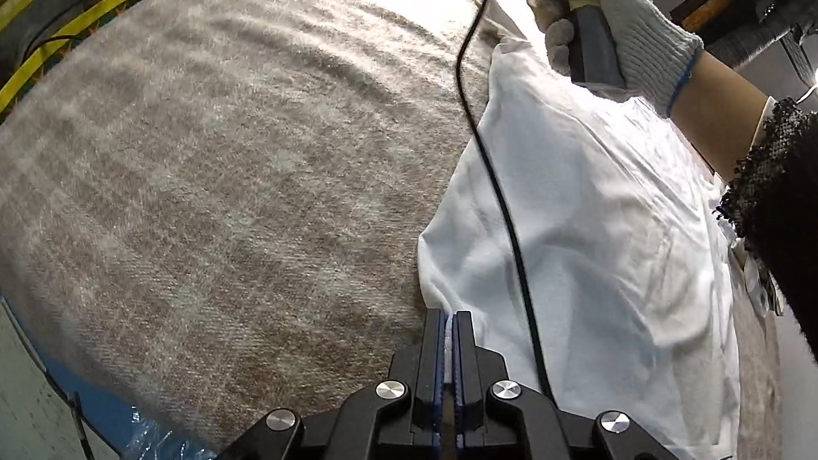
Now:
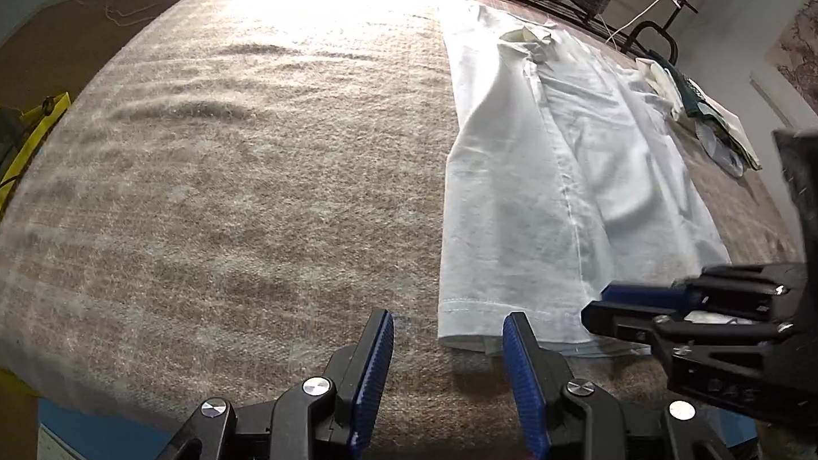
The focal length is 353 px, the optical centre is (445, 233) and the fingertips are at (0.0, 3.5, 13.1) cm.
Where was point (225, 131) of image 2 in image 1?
[358, 106]
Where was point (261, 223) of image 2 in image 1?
[388, 245]
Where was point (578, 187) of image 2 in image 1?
[656, 301]
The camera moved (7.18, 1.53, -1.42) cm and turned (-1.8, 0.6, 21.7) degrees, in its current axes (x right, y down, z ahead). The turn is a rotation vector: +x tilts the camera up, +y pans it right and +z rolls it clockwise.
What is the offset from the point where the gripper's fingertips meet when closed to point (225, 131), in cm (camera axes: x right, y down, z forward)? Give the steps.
In image 1: (358, 106)
Lens distortion: too large to triangulate
Depth ≈ 19.3 cm
Right of the camera ≈ -14.5 cm
Down from the camera ≈ -6.7 cm
Offset = (right, down, depth) - fingertips = (-14.5, -6.7, 19.3) - (0.0, 3.5, 13.1) = (-14.5, -10.2, 6.2) cm
Between the fingers? no
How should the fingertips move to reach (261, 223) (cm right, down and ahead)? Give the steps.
In image 1: (388, 245)
Lens distortion: too large to triangulate
Depth ≈ 16.7 cm
Right of the camera ≈ -9.6 cm
Down from the camera ≈ -0.5 cm
Offset = (right, down, depth) - fingertips = (-9.6, -0.5, 16.7) - (0.0, 3.5, 13.1) = (-9.6, -4.0, 3.6) cm
Between the fingers? no
